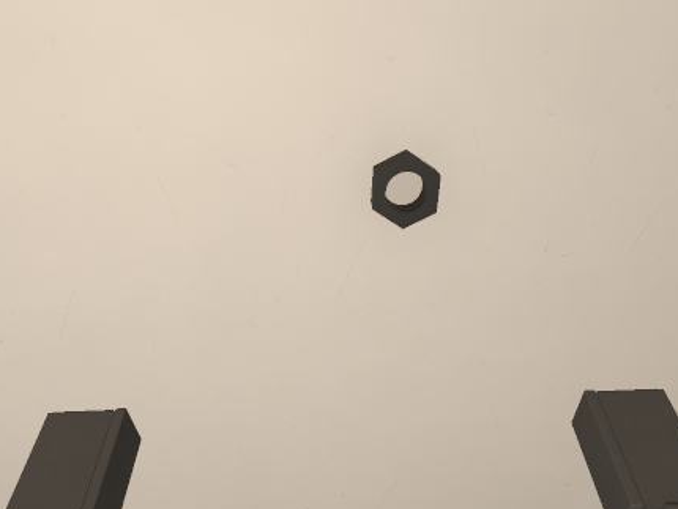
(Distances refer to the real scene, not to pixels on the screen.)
> What's the straight distance from the point at (232, 364) over to the point at (71, 325)?
Taking depth into account, the point at (232, 364) and the point at (71, 325) are 112 mm apart.
> What's the z-distance of the nut at (415, 207) from the camera?
From the lens, the nut at (415, 207) is about 345 mm away.
> Work out how far the nut at (415, 207) is from the point at (268, 224).
distance from the nut at (415, 207) to the point at (268, 224) is roughly 93 mm
> So which is further, the point at (312, 378) or the point at (428, 142)?
Of the point at (312, 378) and the point at (428, 142), the one sitting further away is the point at (312, 378).
> If I'm looking through this camera, how far away is the point at (546, 331)?
The point at (546, 331) sits 388 mm from the camera.
